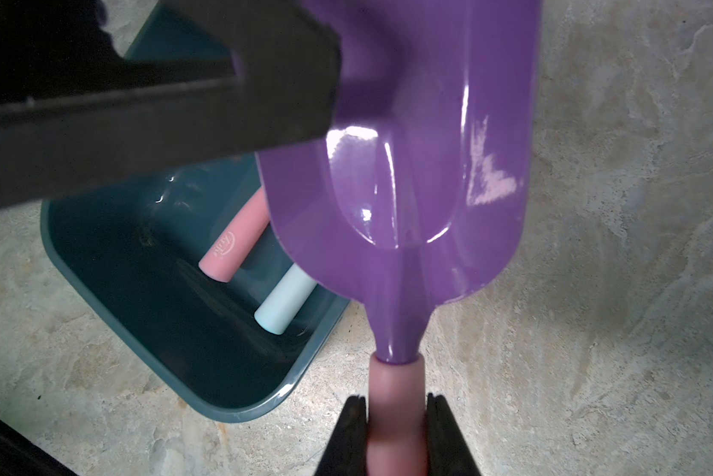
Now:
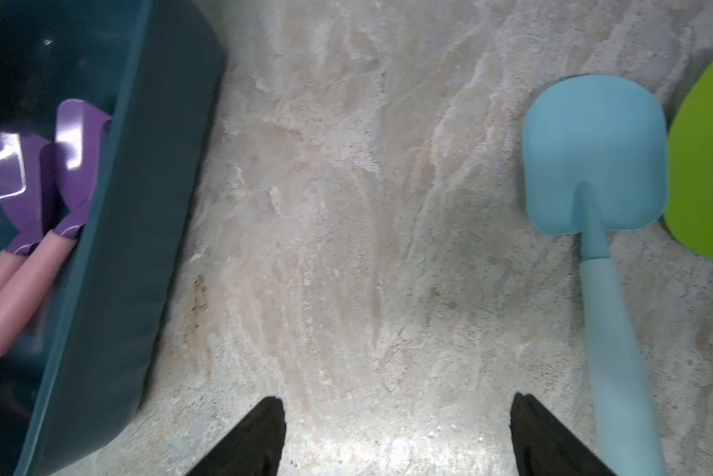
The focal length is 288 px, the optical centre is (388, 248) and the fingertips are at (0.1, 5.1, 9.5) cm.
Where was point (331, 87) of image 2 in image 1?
[598, 135]
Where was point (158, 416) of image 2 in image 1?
[328, 364]
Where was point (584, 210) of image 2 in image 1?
out of view
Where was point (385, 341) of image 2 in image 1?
[584, 398]
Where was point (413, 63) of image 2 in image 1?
[697, 150]
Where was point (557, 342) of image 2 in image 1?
out of view
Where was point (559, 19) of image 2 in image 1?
out of view
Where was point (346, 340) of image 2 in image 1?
[543, 380]
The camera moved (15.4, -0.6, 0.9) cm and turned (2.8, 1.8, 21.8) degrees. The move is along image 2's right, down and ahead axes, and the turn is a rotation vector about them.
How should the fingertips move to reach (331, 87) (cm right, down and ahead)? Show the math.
Match in image 1: (598, 135)
Lens distortion: small
Corrected for the turn = (598, 135) rotated by (-2.8, -1.8, -21.8) degrees = (529, 88)
Disparity in x = 529 - 331 = 198 px
Pixels from centre = 529 - 388 = 141 px
Depth = (focal length * move right - pixels from centre * move ahead) / disparity = (288 * 15.4 - 141 * 0.9) / 198 = (4435.2 - 126.9) / 198 = 4308.3 / 198 = 21.8 cm
Right of the camera ~ -4.3 cm
Down from the camera ~ -11.4 cm
Offset = (right, down, depth) - fingertips = (-4.3, -11.4, 21.8) - (0.1, 5.1, 9.5) = (-4.4, -16.5, 12.3) cm
Between the fingers? no
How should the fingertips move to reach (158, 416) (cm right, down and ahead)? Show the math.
Match in image 1: (328, 364)
Lens distortion: small
Corrected for the turn = (328, 364) rotated by (-2.8, -1.8, -21.8) degrees = (369, 397)
Disparity in x = 369 - 158 = 211 px
Pixels from centre = 369 - 388 = -19 px
Depth = (focal length * move right - pixels from centre * move ahead) / disparity = (288 * 15.4 - (-19) * 0.9) / 211 = (4435.2 - (-17.1)) / 211 = 4452.3 / 211 = 21.1 cm
Right of the camera ~ -17.0 cm
Down from the camera ~ 11.5 cm
Offset = (right, down, depth) - fingertips = (-17.0, 11.5, 21.1) - (0.1, 5.1, 9.5) = (-17.1, 6.4, 11.6) cm
Between the fingers? no
